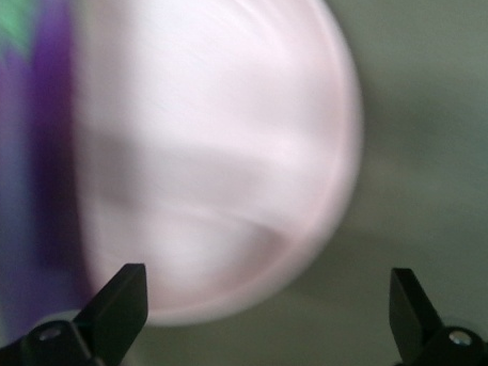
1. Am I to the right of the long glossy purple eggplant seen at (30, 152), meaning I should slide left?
yep
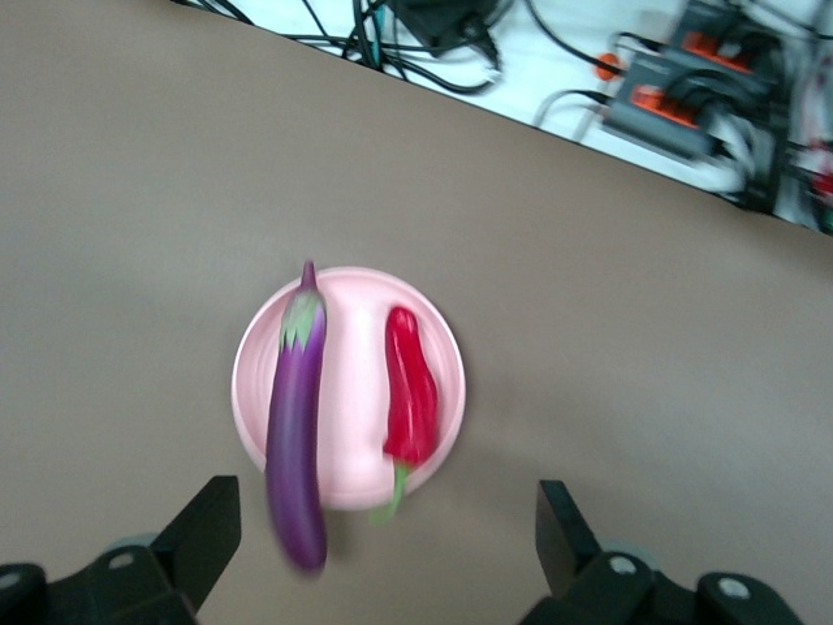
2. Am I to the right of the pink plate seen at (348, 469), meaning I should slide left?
yep
